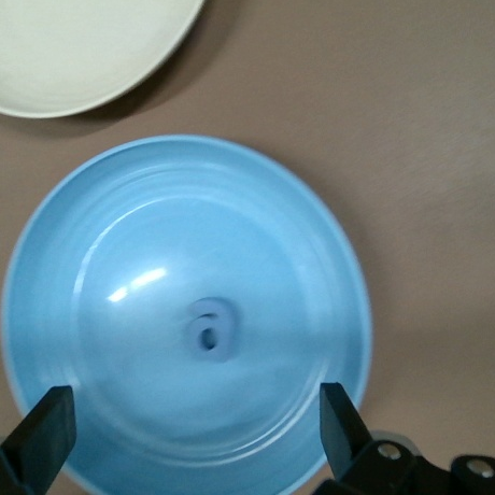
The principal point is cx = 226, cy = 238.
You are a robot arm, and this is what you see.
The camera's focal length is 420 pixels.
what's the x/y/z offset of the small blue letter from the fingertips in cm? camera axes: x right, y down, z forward (0.3, -0.7, 7.0)
